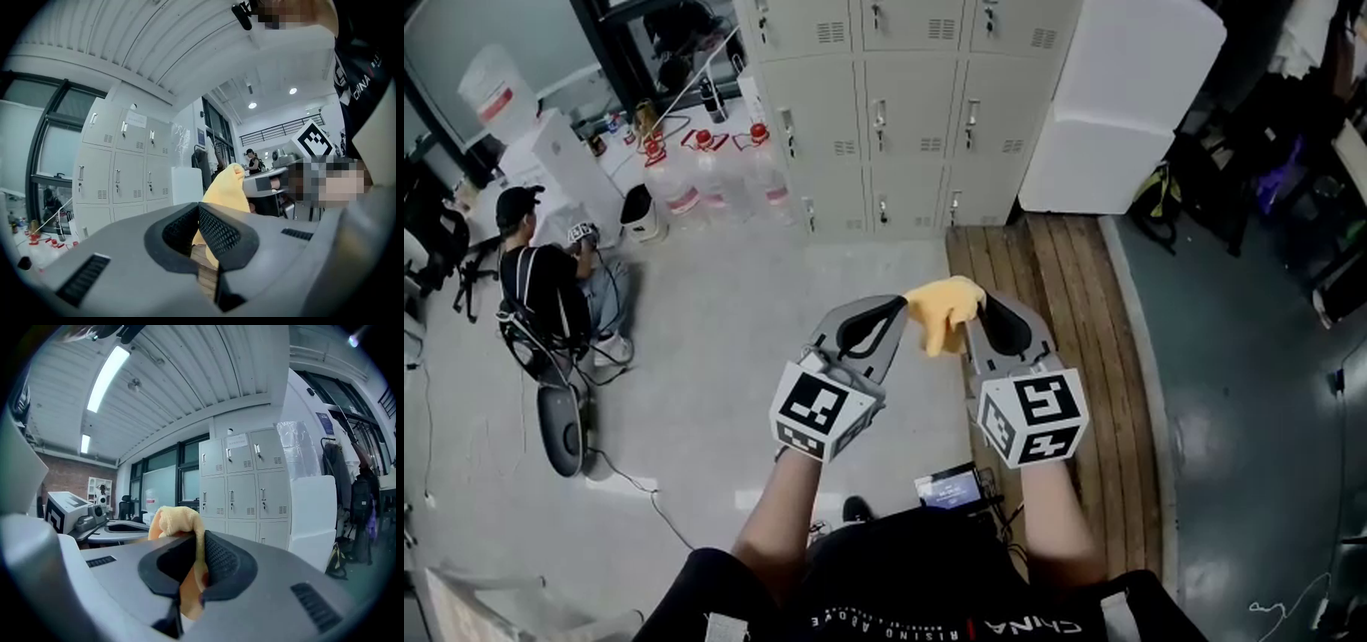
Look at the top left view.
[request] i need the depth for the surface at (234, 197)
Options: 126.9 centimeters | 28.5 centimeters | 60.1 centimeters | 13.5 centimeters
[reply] 13.5 centimeters
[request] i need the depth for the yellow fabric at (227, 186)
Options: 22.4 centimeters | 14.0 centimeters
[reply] 14.0 centimeters
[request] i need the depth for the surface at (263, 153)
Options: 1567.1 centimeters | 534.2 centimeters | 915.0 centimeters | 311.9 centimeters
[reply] 534.2 centimeters
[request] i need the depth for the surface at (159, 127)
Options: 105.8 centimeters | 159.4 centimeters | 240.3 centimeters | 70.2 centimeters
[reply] 105.8 centimeters
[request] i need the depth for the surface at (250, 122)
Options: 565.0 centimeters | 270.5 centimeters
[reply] 565.0 centimeters
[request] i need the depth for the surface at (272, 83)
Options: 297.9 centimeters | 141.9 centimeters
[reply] 297.9 centimeters
